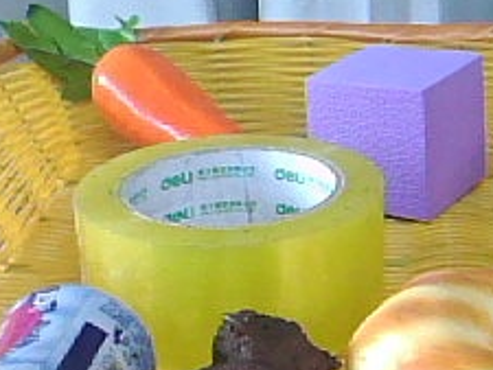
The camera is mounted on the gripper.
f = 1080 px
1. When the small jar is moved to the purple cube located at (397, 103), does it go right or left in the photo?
Right
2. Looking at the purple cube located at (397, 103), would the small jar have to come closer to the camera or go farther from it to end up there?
Farther
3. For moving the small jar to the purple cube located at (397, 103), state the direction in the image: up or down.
Up
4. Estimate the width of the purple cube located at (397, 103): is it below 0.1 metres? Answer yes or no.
Yes
